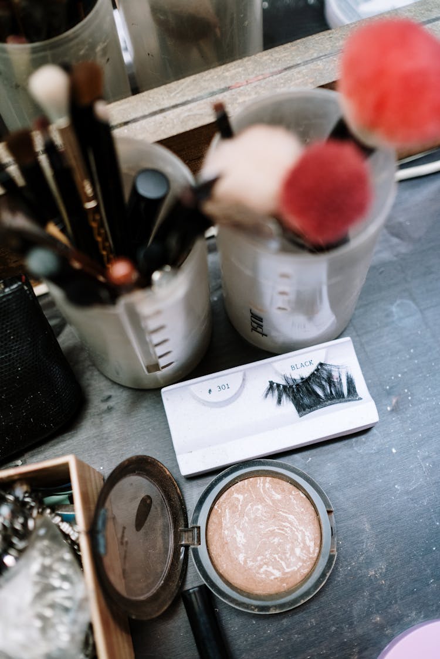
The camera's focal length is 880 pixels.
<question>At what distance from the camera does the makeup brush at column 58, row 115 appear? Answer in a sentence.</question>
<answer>The makeup brush at column 58, row 115 lies at roughly 14.8 inches from the camera.</answer>
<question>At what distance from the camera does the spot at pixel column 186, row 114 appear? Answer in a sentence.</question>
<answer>The spot at pixel column 186, row 114 lies at roughly 18.5 inches from the camera.</answer>
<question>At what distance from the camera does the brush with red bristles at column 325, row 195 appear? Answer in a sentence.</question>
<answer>The brush with red bristles at column 325, row 195 lies at roughly 13.8 inches from the camera.</answer>
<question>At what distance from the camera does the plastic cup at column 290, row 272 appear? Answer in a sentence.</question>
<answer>The plastic cup at column 290, row 272 lies at roughly 16.1 inches from the camera.</answer>
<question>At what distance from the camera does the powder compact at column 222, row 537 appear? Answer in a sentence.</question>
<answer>The powder compact at column 222, row 537 lies at roughly 18.3 inches from the camera.</answer>
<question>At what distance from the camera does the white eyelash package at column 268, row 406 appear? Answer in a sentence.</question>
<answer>The white eyelash package at column 268, row 406 lies at roughly 19.0 inches from the camera.</answer>
